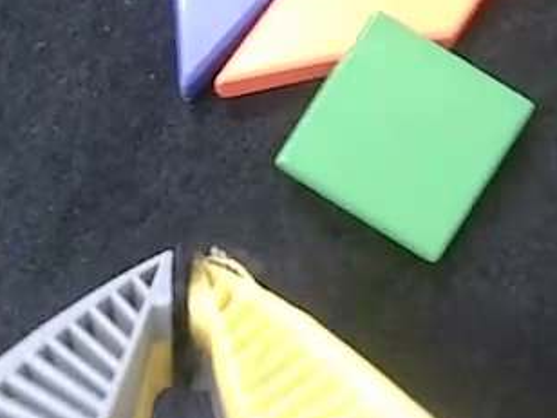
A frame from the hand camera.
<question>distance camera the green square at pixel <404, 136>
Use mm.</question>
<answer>153 mm</answer>
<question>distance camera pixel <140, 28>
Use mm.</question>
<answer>172 mm</answer>
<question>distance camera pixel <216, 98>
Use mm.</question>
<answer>168 mm</answer>
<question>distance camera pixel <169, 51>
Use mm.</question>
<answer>171 mm</answer>
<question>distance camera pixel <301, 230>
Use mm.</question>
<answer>163 mm</answer>
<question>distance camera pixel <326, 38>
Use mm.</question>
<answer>162 mm</answer>
